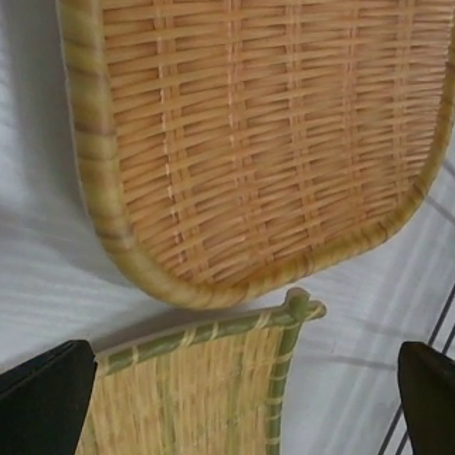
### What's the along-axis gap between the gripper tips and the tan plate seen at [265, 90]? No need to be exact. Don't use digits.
One hundred five millimetres

